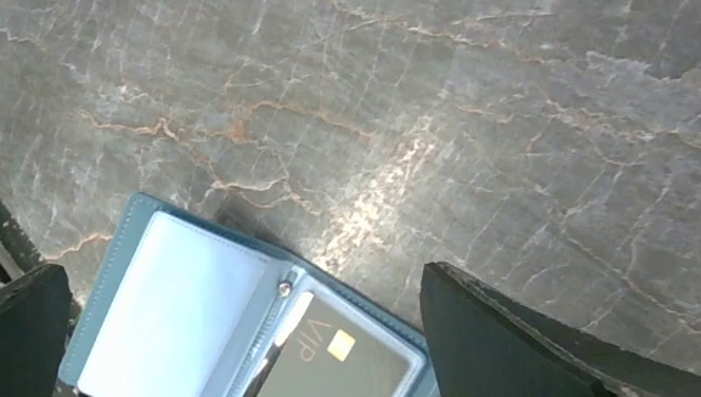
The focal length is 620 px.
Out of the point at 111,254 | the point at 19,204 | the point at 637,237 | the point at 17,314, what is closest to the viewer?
the point at 17,314

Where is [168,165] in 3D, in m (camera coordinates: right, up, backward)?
(-0.093, 0.017, -0.307)

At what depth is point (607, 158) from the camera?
237 mm

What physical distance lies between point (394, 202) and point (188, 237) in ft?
0.287

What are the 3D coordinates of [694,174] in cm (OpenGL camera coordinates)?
(11.3, 0.8, -22.7)

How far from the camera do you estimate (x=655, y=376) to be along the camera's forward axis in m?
0.087

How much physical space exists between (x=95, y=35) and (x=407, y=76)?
0.184 meters

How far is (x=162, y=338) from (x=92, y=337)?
35 millimetres

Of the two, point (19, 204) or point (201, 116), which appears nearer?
point (201, 116)

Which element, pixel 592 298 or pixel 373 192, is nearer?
pixel 592 298

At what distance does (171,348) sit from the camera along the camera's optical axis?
10.51 inches

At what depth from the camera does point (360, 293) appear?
0.266 m

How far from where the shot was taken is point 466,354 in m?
0.124

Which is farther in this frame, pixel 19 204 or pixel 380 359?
pixel 19 204

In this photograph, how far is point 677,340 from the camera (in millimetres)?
226

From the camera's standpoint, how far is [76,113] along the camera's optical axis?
1.093 feet

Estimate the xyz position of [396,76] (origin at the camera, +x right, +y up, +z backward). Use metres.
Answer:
(0.018, 0.051, -0.267)

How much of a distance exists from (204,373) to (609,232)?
0.175 m

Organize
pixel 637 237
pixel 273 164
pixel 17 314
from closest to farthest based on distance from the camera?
pixel 17 314 < pixel 637 237 < pixel 273 164

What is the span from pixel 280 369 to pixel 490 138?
5.07 inches

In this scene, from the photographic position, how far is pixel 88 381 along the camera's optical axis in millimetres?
264

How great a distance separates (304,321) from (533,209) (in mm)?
101

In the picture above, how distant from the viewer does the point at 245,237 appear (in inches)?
10.57
